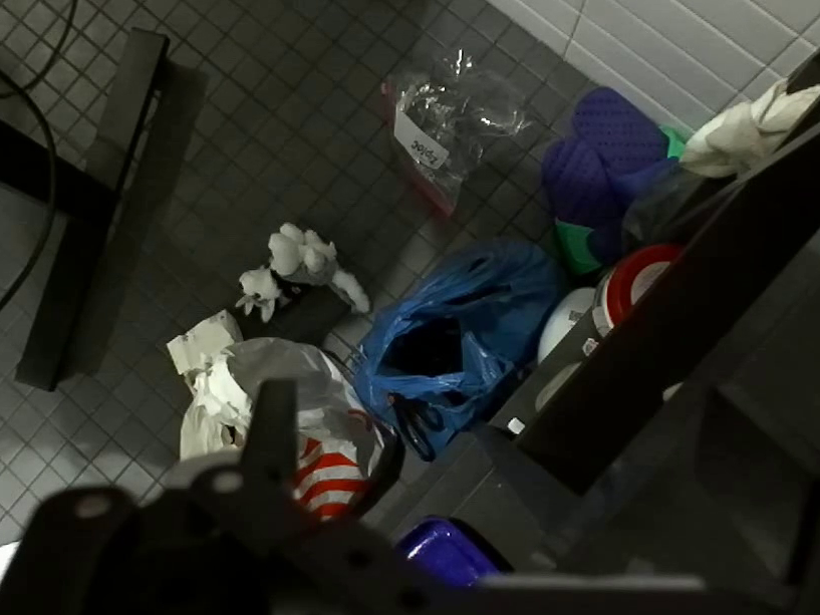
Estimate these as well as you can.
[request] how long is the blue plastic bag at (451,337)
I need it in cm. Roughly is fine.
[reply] 33
